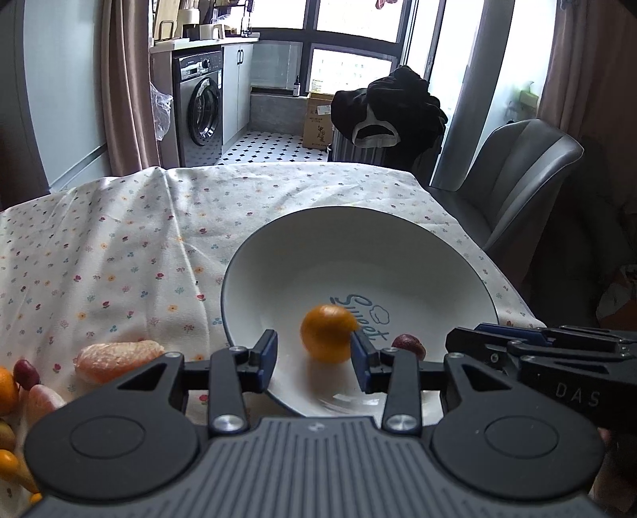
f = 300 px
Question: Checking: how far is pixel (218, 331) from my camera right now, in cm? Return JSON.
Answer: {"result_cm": 21.0}

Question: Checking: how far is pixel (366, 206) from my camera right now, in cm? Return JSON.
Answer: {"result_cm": 36.0}

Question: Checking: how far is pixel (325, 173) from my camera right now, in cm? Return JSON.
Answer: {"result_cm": 41.7}

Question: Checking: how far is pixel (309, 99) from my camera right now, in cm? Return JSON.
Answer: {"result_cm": 208.9}

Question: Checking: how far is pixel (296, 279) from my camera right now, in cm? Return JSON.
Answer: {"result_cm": 24.6}

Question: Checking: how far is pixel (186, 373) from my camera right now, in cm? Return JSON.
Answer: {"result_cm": 8.7}

